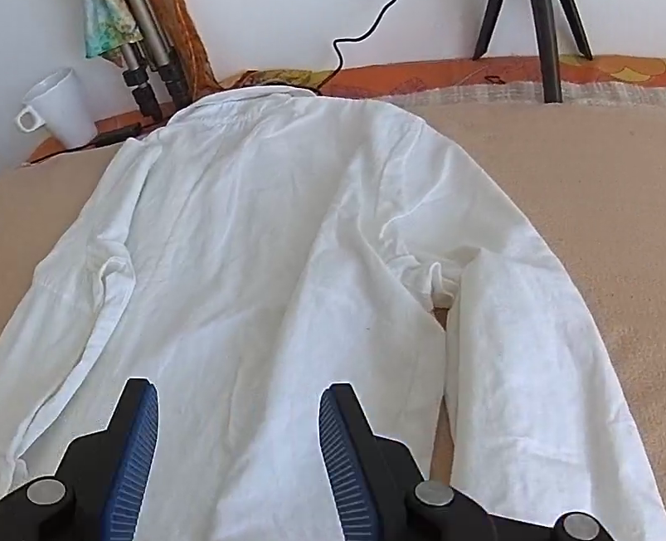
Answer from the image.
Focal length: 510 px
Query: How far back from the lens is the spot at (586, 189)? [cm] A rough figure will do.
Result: 33 centimeters
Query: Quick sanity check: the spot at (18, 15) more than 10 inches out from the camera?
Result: yes
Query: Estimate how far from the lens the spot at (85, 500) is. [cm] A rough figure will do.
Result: 7 centimeters
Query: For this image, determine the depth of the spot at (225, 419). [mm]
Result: 273 millimeters
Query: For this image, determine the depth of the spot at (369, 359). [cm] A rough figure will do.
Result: 27 centimeters
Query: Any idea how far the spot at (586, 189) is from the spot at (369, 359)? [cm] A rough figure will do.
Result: 20 centimeters
